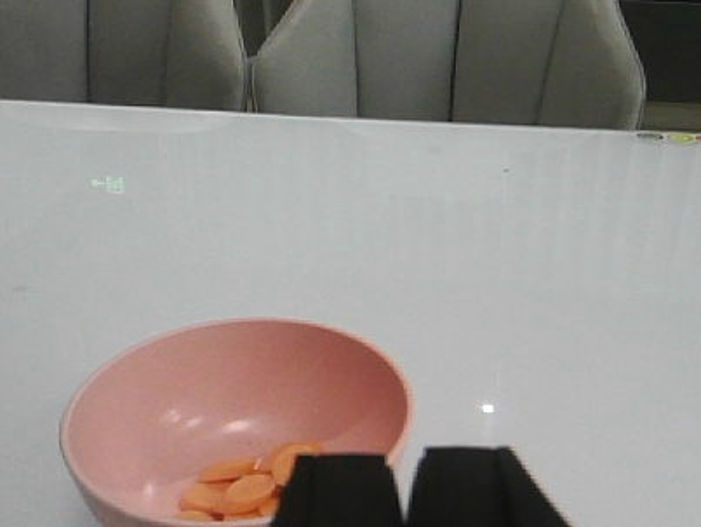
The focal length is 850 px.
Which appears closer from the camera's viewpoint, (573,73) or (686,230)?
(686,230)

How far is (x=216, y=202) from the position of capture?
66.3 centimetres

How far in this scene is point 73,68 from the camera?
114.8 centimetres

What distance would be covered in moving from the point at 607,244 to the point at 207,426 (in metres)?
0.33

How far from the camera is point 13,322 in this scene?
504 mm

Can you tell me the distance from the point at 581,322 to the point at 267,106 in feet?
2.03

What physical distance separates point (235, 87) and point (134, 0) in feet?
0.65

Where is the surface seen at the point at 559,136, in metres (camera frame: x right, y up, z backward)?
(0.196, 0.119, -0.793)

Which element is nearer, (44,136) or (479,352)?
(479,352)

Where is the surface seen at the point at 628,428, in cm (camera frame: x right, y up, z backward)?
(13.4, -8.0, -40.3)

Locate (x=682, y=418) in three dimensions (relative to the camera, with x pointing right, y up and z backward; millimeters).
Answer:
(163, -76, -409)

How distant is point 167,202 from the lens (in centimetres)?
66.4

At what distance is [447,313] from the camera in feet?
1.65

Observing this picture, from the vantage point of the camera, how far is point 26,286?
544mm

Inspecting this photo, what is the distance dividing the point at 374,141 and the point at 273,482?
19.03 inches

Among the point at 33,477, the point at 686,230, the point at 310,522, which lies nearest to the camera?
the point at 310,522

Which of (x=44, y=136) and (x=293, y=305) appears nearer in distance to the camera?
(x=293, y=305)

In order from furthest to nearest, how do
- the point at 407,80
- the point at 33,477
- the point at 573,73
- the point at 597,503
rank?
1. the point at 407,80
2. the point at 573,73
3. the point at 33,477
4. the point at 597,503

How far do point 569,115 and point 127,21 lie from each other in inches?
22.30

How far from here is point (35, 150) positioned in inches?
30.56

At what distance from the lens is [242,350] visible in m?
0.40

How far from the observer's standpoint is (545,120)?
1013mm

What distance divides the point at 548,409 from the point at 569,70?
65.6 cm
